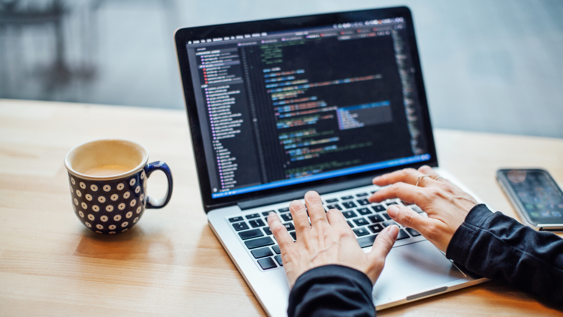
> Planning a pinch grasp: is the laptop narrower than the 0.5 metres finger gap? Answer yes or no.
yes
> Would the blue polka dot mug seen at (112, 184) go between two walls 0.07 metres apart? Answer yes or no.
no
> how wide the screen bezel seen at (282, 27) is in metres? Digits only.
0.292
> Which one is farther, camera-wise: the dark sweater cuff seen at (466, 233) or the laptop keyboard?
laptop keyboard
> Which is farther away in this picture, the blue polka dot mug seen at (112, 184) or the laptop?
laptop
